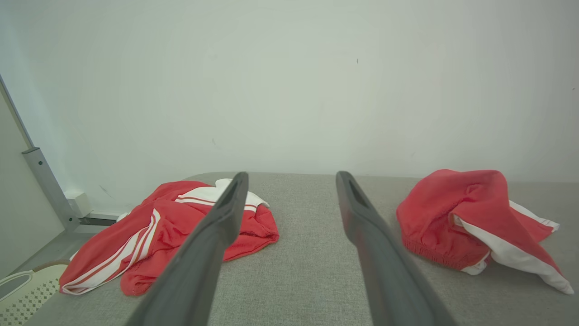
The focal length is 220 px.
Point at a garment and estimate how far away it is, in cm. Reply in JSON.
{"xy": [471, 218], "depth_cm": 21.8}
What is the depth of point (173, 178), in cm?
72.2
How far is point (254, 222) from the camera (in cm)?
30.9
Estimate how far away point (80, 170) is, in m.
0.744
